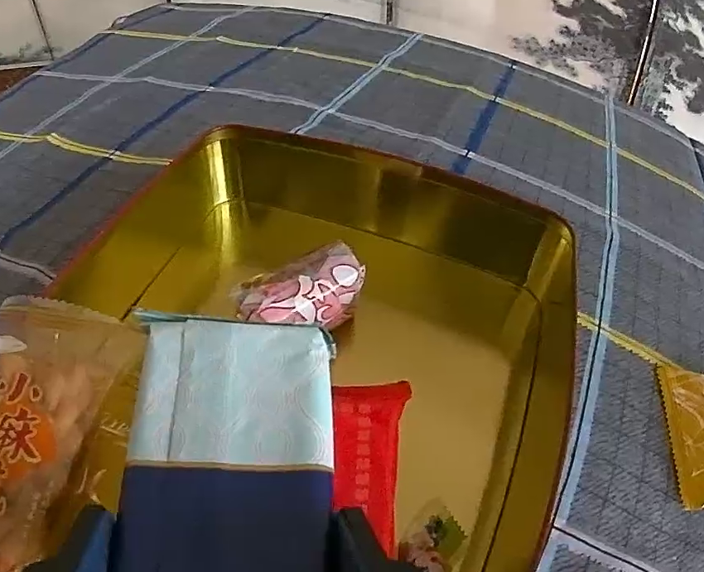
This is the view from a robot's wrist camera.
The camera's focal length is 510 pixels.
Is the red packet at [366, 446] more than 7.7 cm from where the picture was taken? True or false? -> True.
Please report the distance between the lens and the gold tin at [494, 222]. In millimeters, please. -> 224 mm.
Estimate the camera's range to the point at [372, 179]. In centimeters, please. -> 23.4 cm.
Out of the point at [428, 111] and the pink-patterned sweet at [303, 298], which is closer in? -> The pink-patterned sweet at [303, 298].
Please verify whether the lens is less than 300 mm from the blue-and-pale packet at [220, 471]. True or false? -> True.
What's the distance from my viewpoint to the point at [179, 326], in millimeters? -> 134 mm.
